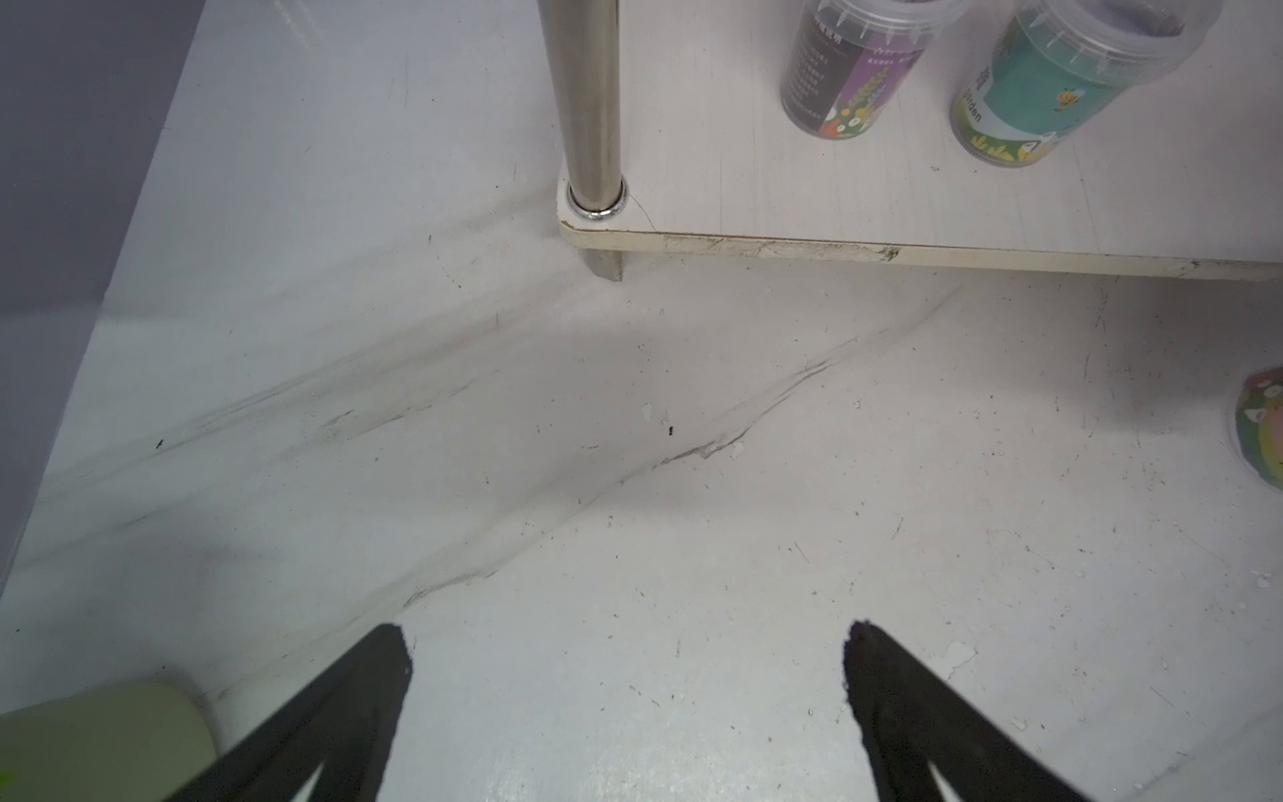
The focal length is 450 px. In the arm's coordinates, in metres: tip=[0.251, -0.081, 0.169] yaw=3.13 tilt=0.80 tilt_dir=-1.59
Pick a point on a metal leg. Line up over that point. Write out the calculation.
Metal leg: at (577, 51)
Spot straight below the gripper: (629, 595)
Error right in the image ≈ -0.018 m
Error up in the image ≈ 0.164 m
Image right, in the arm's axes = (cos(yaw), sin(yaw)) = (cos(3.13), sin(3.13)) = (-1.000, 0.012)
Image up, in the arm's axes = (-sin(yaw), cos(yaw)) = (-0.012, -1.000)
Move = error right × image right + error up × image up = -0.018 × (-1.000, 0.012) + 0.164 × (-0.012, -1.000) = (0.016, -0.164) m
Target = tip + move = (0.251, -0.081) + (0.016, -0.164) = (0.267, -0.245) m
Length of the move = √(0.016² + (-0.164)²) = 0.165 m
Lined up before moving (within 0.02 m)? 0.165 ≥ 0.02, so no
